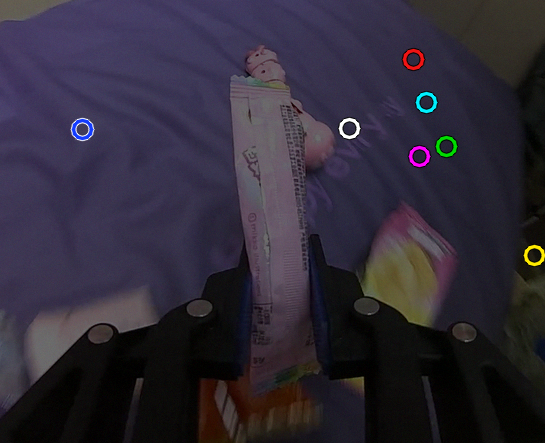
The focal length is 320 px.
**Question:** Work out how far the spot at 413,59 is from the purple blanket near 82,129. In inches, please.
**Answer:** 16.9 inches

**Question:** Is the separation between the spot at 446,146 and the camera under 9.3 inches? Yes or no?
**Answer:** no

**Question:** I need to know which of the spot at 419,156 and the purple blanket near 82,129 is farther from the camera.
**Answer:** the spot at 419,156

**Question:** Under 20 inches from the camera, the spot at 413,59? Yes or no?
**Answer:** yes

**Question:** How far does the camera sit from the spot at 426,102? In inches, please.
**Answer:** 13.5 inches

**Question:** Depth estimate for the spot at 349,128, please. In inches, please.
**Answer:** 11.2 inches

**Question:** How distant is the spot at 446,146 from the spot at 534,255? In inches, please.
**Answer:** 37.6 inches

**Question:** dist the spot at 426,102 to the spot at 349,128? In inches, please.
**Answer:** 5.7 inches

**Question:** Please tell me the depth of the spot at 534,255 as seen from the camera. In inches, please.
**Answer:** 34.2 inches

